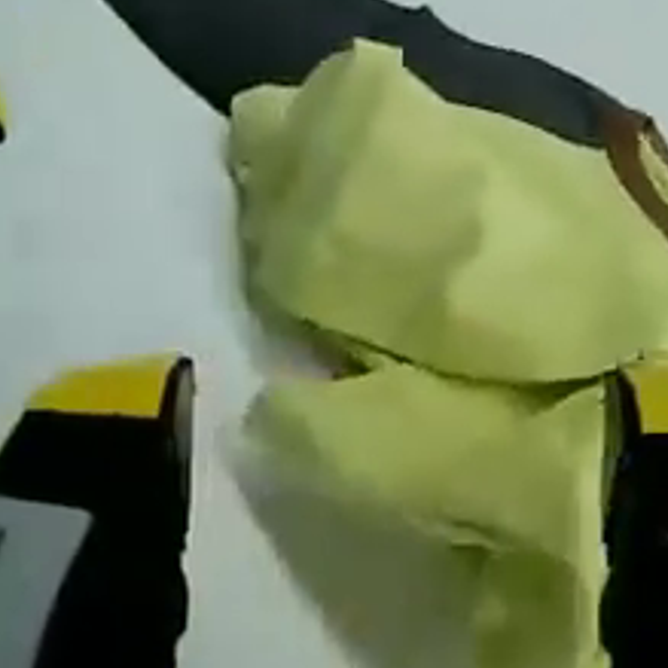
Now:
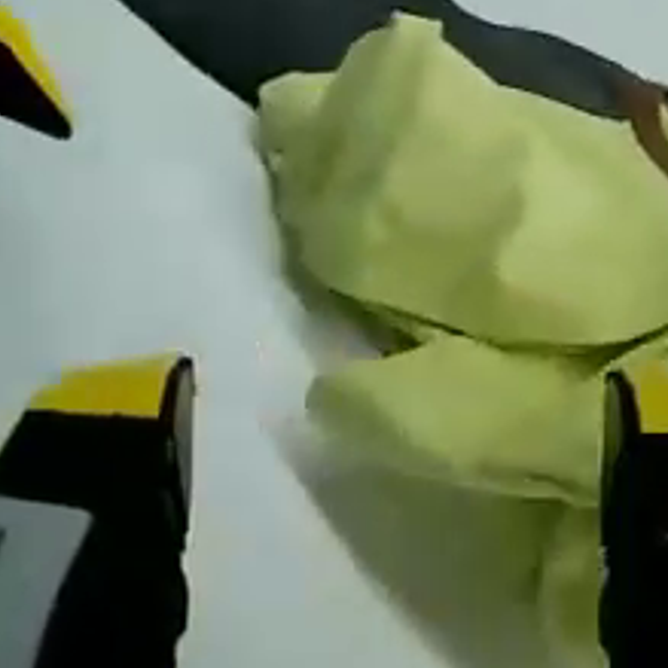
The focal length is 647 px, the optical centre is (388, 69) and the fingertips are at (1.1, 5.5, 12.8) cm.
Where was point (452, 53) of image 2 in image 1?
[410, 78]
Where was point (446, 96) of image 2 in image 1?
[399, 122]
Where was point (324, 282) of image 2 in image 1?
[276, 301]
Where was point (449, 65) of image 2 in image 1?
[405, 91]
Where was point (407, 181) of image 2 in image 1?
[359, 205]
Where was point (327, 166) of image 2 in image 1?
[287, 184]
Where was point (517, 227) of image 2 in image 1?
[471, 256]
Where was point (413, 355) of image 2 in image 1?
[361, 380]
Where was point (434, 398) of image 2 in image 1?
[373, 427]
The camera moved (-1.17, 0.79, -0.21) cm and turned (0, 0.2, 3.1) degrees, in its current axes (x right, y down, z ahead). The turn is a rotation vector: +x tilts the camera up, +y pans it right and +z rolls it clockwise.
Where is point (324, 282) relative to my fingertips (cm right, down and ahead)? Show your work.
Match in image 1: (276, 301)
Lens distortion: large, but it mostly cancels out here
Without the rotation = (276, 301) rotated by (0, -0.2, -3.1) degrees = (286, 307)
Shift in x = 286 - 324 = -38 px
Pixels from centre = 286 - 388 = -102 px
Depth = (focal length * move right - pixels from centre * move ahead) / shift = (647 * (-1.17) - (-102) * (-0.21)) / (-38) = (-756.99 - 21.42) / (-38) = -778.41 / (-38) = 20.5 cm
Right of the camera ≈ -2.1 cm
Down from the camera ≈ 7.0 cm
Offset = (right, down, depth) - fingertips = (-2.1, 7.0, 20.5) - (1.1, 5.5, 12.8) = (-3.2, 1.5, 7.7) cm
Between the fingers? no
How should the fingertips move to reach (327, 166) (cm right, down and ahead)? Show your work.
Match in image 1: (287, 184)
Lens distortion: small
Without the rotation = (287, 184) rotated by (0, -0.2, -3.1) degrees = (291, 189)
Shift in x = 291 - 327 = -36 px
Pixels from centre = 291 - 388 = -97 px
Depth = (focal length * move right - pixels from centre * move ahead) / shift = (647 * (-1.17) - (-97) * (-0.21)) / (-36) = (-756.99 - 20.37) / (-36) = -777.36 / (-36) = 21.6 cm
Right of the camera = (x - centre x) * depth / focal length = (327 - 388) * 21.6 / 647 = -2.0 cm
Down from the camera = (y - centre y) * depth / focal length = (166 - 69) * 21.6 / 647 = 3.2 cm
Offset = (right, down, depth) - fingertips = (-2.0, 3.2, 21.6) - (1.1, 5.5, 12.8) = (-3.1, -2.3, 8.8) cm
Between the fingers? no
